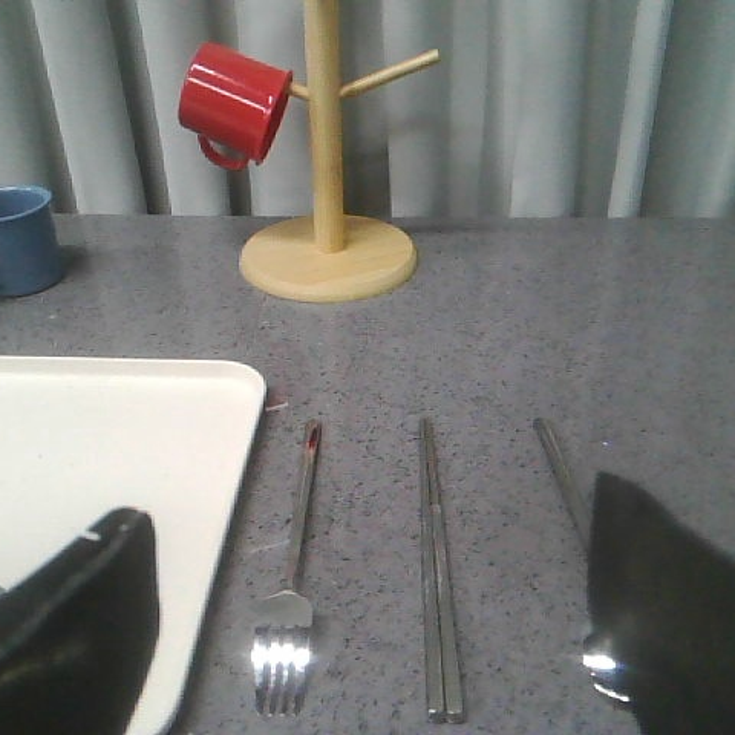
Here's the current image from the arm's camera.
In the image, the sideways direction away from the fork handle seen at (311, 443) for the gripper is right.
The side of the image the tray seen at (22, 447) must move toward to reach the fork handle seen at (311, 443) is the right.
